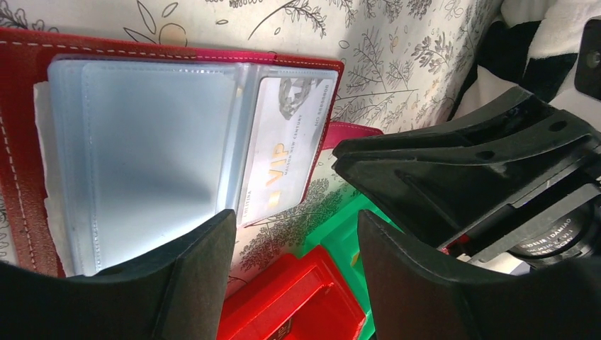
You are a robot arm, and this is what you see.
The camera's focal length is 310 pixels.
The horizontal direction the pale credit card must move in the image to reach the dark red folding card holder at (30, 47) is left.
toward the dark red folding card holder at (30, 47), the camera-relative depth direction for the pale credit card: closer
